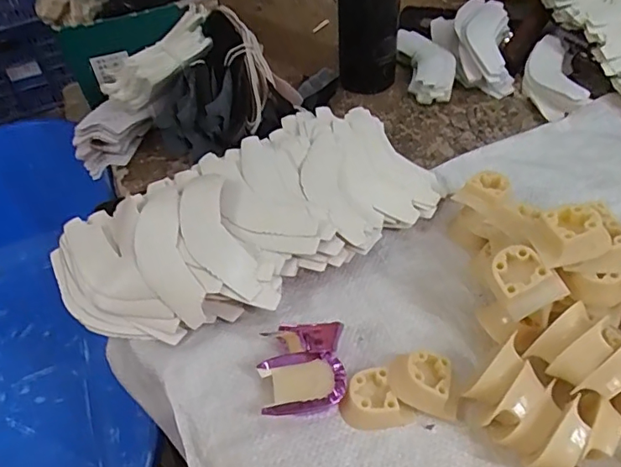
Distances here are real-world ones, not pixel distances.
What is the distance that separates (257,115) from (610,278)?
343 mm

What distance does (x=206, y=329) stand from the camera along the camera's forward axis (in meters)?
0.377

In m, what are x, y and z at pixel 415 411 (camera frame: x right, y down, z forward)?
(0.067, 0.114, 0.327)

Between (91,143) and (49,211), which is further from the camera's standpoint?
(49,211)

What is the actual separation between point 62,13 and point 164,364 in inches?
15.50

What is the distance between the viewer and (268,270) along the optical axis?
37.7 cm

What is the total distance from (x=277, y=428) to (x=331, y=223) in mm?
151

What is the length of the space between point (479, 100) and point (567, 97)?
88mm

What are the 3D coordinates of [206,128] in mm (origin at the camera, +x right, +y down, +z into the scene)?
(-100, -102, 494)

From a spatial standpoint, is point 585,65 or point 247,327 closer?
point 247,327

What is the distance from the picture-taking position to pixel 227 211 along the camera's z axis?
1.271 feet

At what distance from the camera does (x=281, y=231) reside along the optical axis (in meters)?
0.383

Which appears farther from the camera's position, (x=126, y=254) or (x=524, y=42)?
(x=524, y=42)

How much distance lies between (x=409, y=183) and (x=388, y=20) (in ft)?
0.705

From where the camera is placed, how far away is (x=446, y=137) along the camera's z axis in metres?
0.524

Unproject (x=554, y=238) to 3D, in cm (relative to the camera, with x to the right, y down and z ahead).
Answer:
(15.0, 0.3, 31.6)

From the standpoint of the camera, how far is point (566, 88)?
52.7 cm

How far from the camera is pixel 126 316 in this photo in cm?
37.6

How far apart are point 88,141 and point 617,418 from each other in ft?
1.609

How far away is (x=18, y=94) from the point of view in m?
1.722

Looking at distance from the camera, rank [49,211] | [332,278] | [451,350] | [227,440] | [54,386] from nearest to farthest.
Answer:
[227,440], [451,350], [332,278], [54,386], [49,211]

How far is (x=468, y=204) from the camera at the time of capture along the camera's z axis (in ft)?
1.364

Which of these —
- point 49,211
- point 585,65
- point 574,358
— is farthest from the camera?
point 49,211
